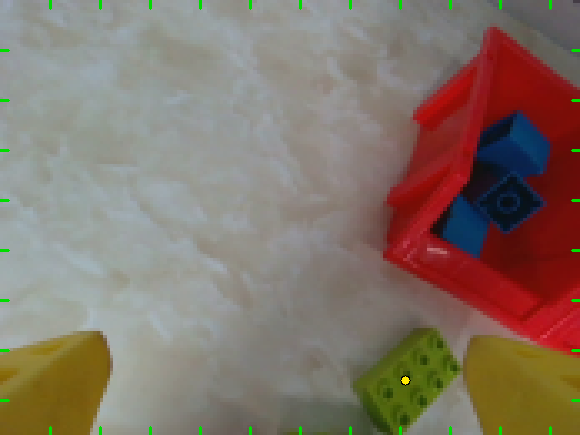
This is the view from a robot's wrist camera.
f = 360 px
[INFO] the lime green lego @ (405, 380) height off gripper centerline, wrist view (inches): 4.1 down
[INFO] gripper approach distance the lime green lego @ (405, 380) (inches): 3.0
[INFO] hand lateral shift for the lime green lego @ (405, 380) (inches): 2.7 right
